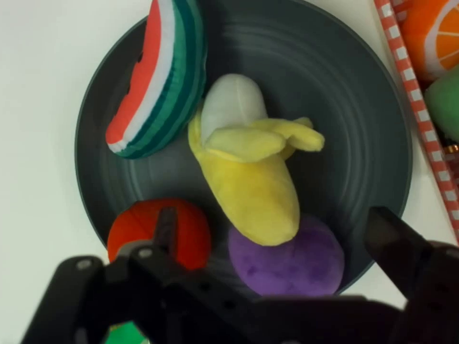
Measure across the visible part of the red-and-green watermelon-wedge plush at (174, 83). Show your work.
Real size ≈ 4.7 cm
Opposite edges: (133, 69), (201, 93)
Size in the image = √((201 - 133)² + (93 - 69)²) = 72 px
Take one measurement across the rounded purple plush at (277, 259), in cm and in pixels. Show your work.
Real size ≈ 7.8 cm
Opposite edges: (234, 266), (342, 250)
Size in the image = √((342 - 234)² + (266 - 250)²) = 109 px
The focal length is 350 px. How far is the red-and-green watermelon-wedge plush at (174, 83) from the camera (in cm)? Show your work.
Depth = focal length × real size / size in the image = 350 × 4.7 / 72 = 22.8 cm
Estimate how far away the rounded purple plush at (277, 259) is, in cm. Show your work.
Depth = focal length × real size / size in the image = 350 × 7.8 / 109 = 25.0 cm
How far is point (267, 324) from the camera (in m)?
0.076
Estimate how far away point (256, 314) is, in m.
0.080
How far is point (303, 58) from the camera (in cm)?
25.2
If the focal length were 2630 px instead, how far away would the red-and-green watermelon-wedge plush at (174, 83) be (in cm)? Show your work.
Depth = focal length × real size / size in the image = 2630 × 4.7 / 72 = 171.7 cm
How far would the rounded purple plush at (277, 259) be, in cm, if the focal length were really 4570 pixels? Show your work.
Depth = focal length × real size / size in the image = 4570 × 7.8 / 109 = 327.0 cm
